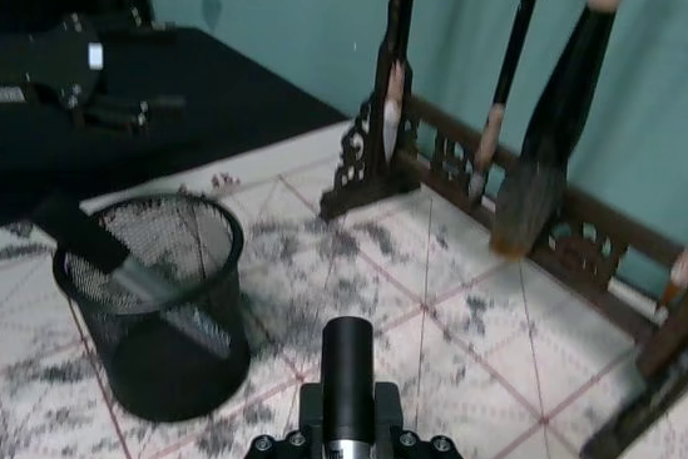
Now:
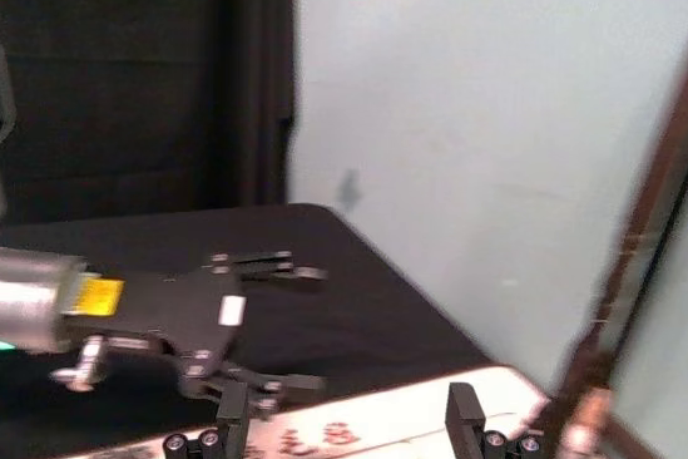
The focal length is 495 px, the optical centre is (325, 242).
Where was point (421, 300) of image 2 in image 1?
[289, 85]
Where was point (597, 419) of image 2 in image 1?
[396, 89]
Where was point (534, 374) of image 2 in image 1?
hidden
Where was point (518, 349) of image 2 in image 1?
hidden
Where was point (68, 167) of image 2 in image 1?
out of view
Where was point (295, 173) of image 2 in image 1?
[156, 1]
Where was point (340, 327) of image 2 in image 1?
[216, 113]
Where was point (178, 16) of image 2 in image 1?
out of view
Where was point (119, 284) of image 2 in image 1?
out of view
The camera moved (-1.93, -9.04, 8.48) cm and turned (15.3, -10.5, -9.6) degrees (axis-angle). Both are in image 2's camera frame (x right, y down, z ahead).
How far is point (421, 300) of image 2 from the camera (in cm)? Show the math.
In image 1: (289, 85)
Lens distortion: small
Without the rotation = (289, 85) rotated by (-15.3, 10.5, 9.6) degrees = (395, 225)
Parallax in y = 225 - 300 = -75 px
Pixels from centre = 225 - 242 = -17 px
Depth = (focal length * move down - pixels from centre * move ahead) / parallax = (495 * (-9.04) - (-17) * 8.48) / (-75) = (-4474.8 - (-144.16)) / (-75) = -4330.64 / (-75) = 57.7 cm
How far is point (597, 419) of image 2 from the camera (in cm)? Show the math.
In image 1: (396, 89)
Lens distortion: small
Without the rotation = (396, 89) rotated by (-15.3, 10.5, 9.6) degrees = (501, 243)
Parallax in y = 243 - 419 = -176 px
Pixels from centre = 243 - 242 = 1 px
Depth = (focal length * move down - pixels from centre * move ahead) / parallax = (495 * (-9.04) - 1 * 8.48) / (-176) = (-4474.8 - 8.48) / (-176) = -4483.28 / (-176) = 25.5 cm
